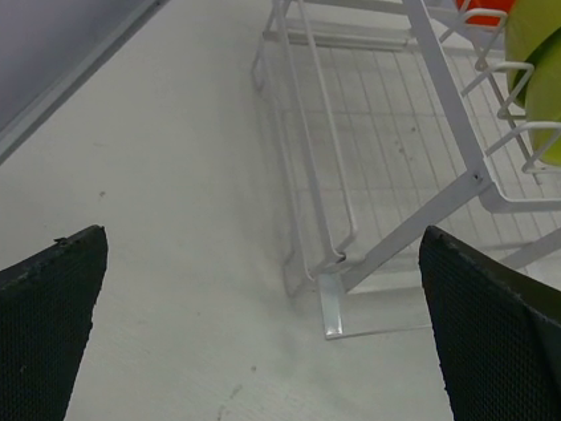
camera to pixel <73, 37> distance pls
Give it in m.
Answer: 0.516 metres
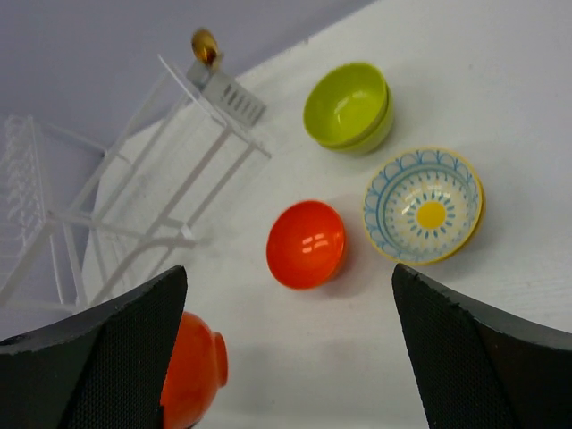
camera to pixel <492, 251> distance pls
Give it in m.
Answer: 0.361 metres
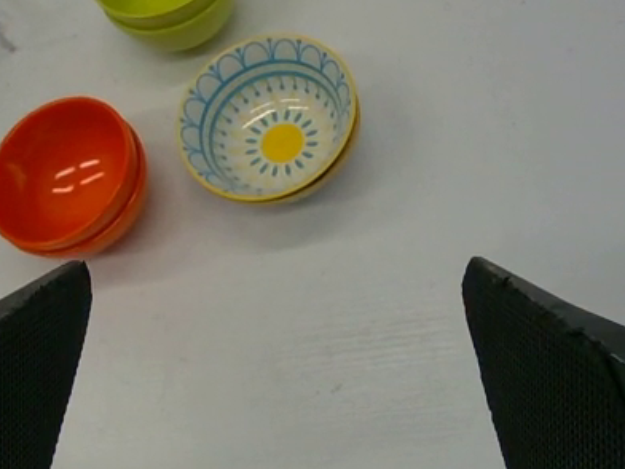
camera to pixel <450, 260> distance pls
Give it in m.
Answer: 0.415 metres
